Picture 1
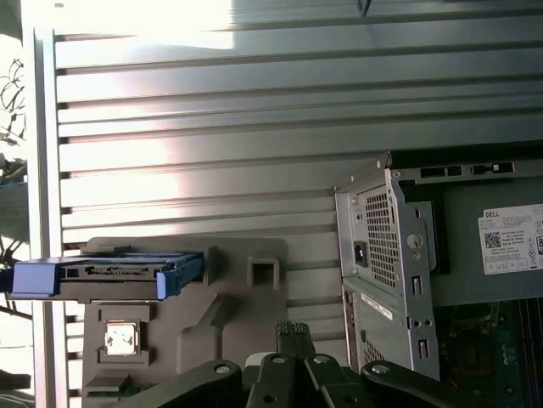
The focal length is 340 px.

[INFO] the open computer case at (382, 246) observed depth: 278 millimetres
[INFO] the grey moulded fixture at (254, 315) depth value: 366 millimetres
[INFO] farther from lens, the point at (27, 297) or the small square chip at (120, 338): the small square chip at (120, 338)
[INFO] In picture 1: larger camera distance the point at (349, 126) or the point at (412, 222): the point at (349, 126)
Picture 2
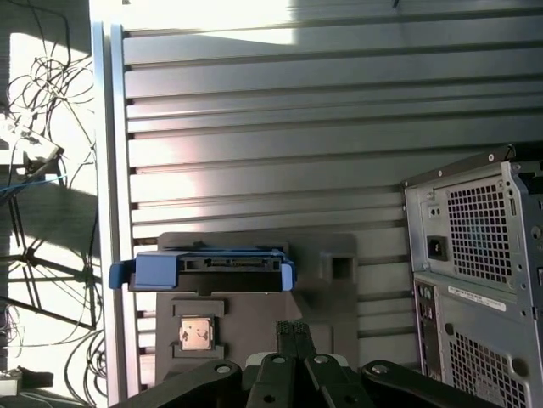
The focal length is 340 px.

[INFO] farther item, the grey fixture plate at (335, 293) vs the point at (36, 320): the point at (36, 320)
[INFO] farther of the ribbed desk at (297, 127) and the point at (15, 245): the point at (15, 245)
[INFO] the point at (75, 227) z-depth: 1208 millimetres
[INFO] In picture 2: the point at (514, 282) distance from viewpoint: 231 millimetres
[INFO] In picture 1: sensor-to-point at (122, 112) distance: 380 millimetres
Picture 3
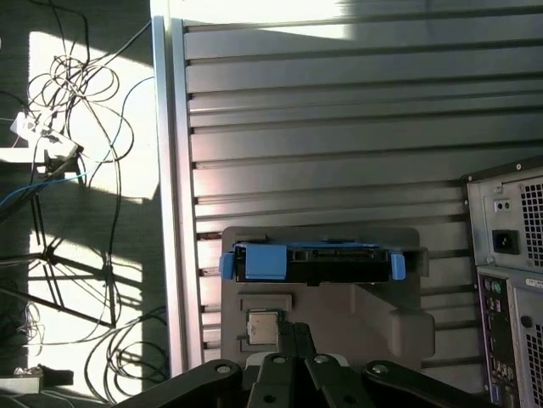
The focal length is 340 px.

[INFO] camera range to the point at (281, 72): 385 millimetres
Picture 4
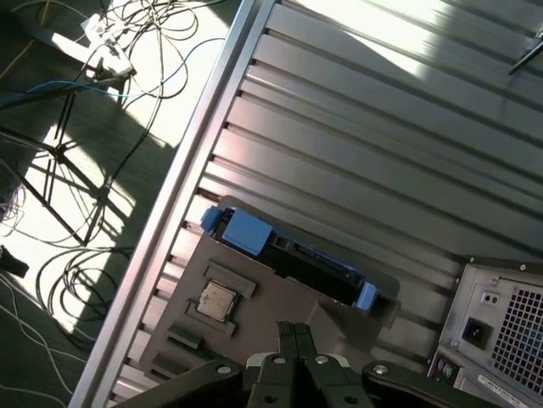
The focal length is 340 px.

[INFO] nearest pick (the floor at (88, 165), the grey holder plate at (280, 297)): the grey holder plate
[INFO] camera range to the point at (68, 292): 1196 millimetres
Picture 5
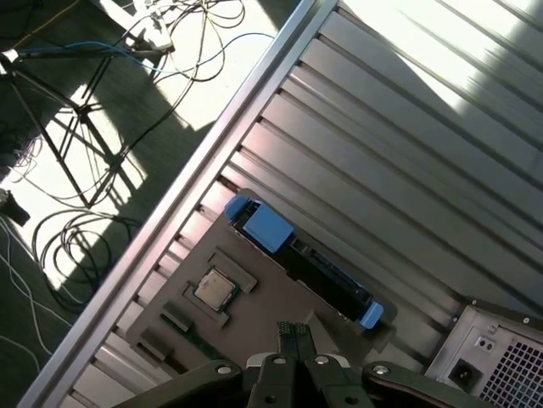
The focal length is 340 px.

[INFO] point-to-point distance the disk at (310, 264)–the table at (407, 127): 247 millimetres
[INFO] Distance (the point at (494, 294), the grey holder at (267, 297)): 256 millimetres
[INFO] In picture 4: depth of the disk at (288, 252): 215 millimetres
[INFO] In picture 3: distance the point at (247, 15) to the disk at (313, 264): 316 millimetres
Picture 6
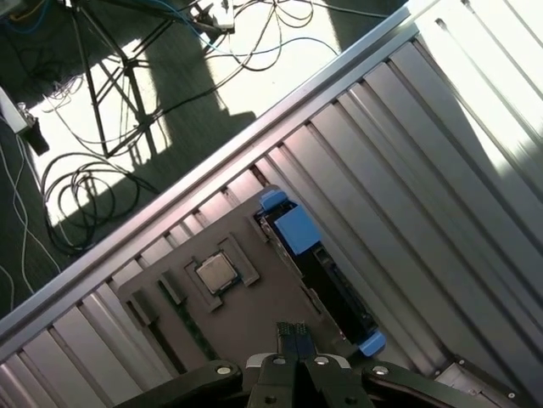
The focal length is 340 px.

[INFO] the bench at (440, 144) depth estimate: 382 millimetres
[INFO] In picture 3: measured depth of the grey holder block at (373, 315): 286 millimetres
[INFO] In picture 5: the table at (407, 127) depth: 381 millimetres
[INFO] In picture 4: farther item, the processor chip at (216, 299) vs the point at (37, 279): the point at (37, 279)
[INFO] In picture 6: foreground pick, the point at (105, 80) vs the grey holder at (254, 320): the grey holder at (254, 320)
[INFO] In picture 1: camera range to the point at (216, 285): 366 millimetres
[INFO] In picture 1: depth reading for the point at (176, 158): 379 millimetres
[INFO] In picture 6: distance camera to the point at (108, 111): 1219 millimetres
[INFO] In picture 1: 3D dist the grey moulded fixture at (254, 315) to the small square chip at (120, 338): 141 millimetres
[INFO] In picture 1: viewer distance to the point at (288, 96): 385 millimetres
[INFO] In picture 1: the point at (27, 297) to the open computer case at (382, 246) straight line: 257 millimetres
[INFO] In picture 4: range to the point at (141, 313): 363 millimetres
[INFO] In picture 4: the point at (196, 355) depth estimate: 335 millimetres
